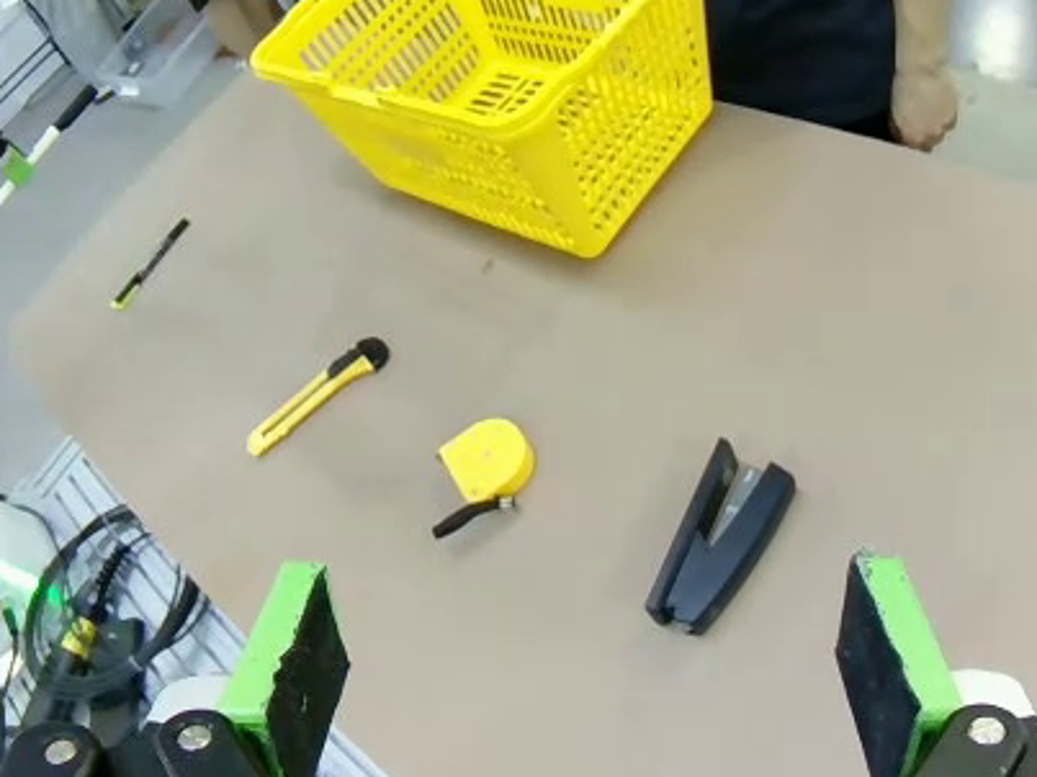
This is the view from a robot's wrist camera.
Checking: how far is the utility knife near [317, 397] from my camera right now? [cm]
Approximately 74.9 centimeters

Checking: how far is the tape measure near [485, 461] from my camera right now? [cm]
Approximately 63.8 centimeters

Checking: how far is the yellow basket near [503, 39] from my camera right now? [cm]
Approximately 93.1 centimeters

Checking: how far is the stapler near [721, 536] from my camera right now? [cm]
Approximately 53.6 centimeters

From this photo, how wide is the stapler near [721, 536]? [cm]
Approximately 5.0 centimeters

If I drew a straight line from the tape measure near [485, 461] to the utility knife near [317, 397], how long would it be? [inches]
Approximately 7.5 inches

